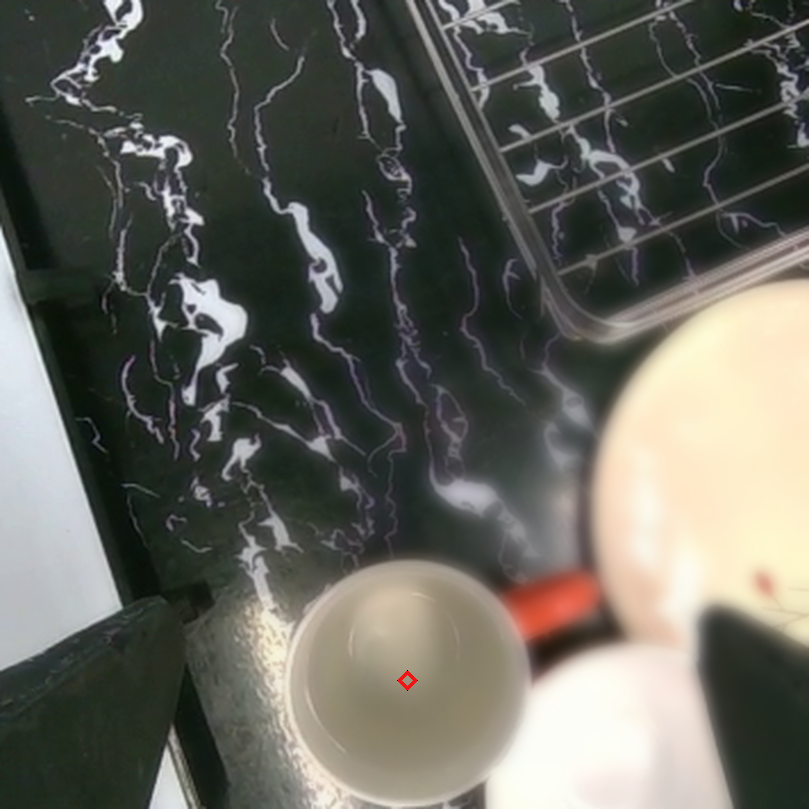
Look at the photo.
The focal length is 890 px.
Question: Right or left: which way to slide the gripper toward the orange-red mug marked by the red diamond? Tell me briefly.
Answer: The orange-red mug marked by the red diamond? left.

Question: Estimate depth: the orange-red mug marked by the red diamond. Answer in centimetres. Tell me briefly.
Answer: Roughly 31.9 cm from the viewpoint.

